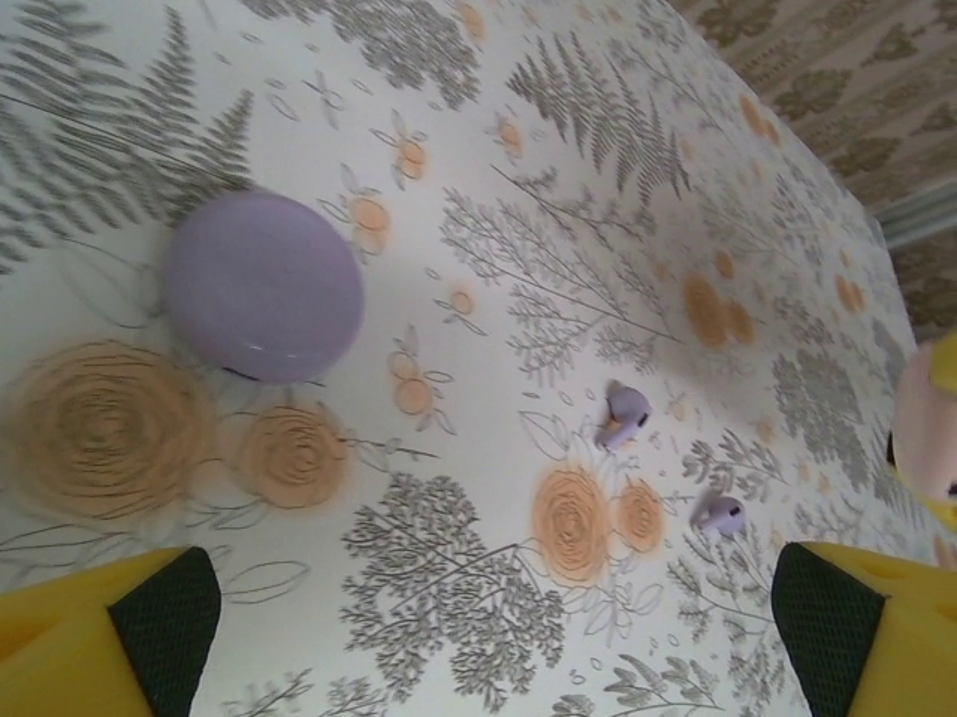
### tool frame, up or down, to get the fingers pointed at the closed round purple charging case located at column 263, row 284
Move up.

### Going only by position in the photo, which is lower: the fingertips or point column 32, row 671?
In the photo, point column 32, row 671 appears lower than the fingertips.

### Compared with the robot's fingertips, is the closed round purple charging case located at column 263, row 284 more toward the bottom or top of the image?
The closed round purple charging case located at column 263, row 284 is closer to the top edge than the robot's fingertips.

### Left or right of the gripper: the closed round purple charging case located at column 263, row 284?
Hmm, left.

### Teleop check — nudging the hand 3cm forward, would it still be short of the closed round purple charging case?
Yes.

